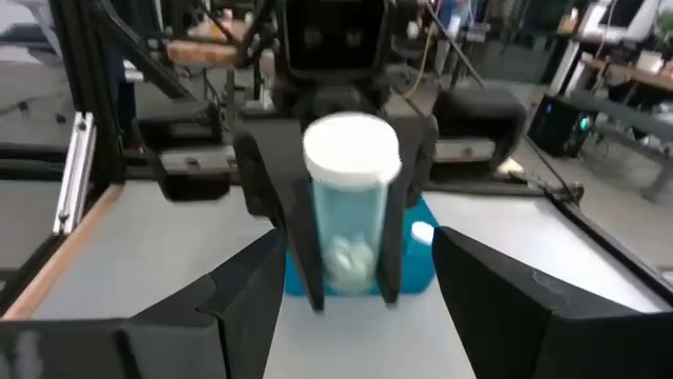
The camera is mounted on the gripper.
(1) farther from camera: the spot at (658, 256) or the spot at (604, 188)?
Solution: The spot at (604, 188)
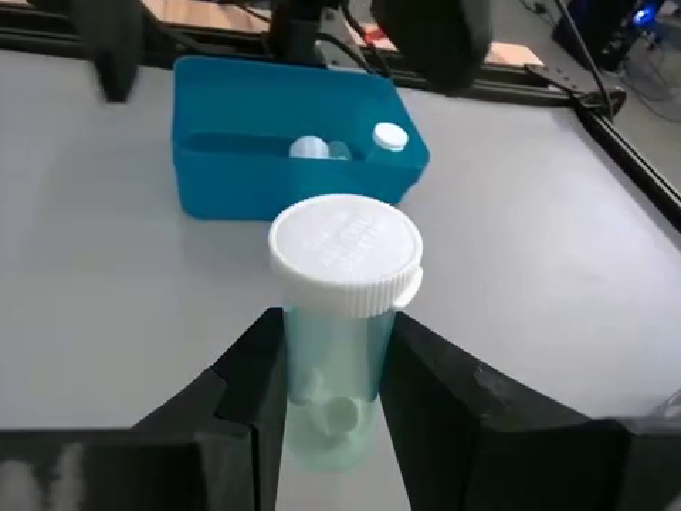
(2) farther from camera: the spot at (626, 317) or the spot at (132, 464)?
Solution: The spot at (626, 317)
